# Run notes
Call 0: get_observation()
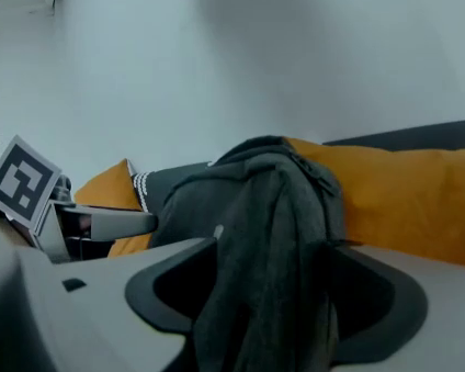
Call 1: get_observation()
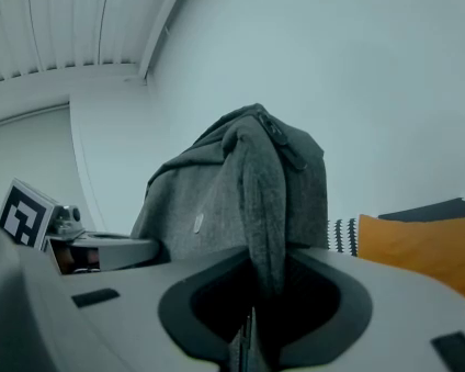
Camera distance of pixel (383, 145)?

Approx. 0.455 m

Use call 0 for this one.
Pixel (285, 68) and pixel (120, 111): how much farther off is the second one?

Approx. 0.409 m

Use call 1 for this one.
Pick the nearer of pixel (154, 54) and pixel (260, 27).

Pixel (260, 27)

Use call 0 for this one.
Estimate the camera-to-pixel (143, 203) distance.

Approx. 0.814 m

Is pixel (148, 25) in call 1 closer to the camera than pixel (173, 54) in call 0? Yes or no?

No

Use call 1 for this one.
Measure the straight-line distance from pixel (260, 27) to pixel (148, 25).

Approx. 1.592 m

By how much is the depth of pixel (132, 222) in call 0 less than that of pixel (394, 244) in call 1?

0.209 m

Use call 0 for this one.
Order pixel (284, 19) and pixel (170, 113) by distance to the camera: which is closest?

Pixel (284, 19)

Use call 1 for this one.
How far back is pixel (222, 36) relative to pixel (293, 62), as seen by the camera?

Approx. 0.247 m

